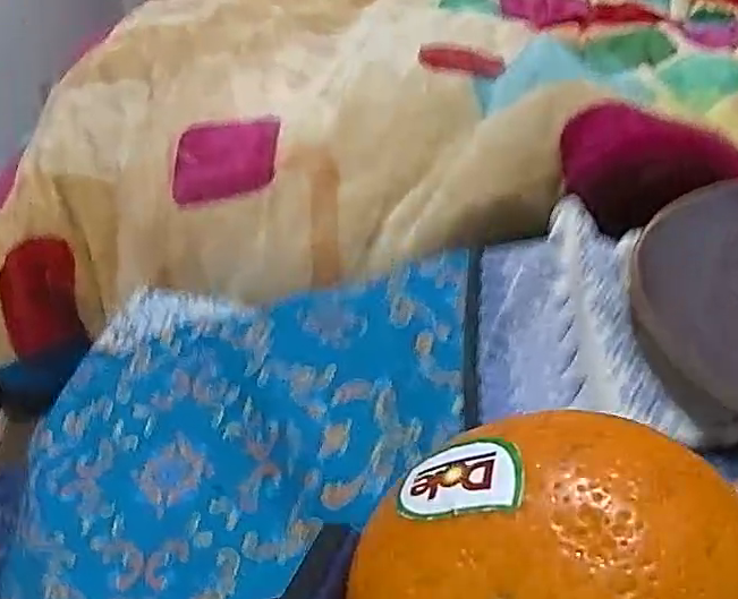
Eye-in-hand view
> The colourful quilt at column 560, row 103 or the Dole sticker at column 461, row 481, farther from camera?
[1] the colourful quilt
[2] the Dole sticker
1
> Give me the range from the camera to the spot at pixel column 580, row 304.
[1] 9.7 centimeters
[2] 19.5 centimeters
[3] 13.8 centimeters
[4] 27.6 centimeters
4
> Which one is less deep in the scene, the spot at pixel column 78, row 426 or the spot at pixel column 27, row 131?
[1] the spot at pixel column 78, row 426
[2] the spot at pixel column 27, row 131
1
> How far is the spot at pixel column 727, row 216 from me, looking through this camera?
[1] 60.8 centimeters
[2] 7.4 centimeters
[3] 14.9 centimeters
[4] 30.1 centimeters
4
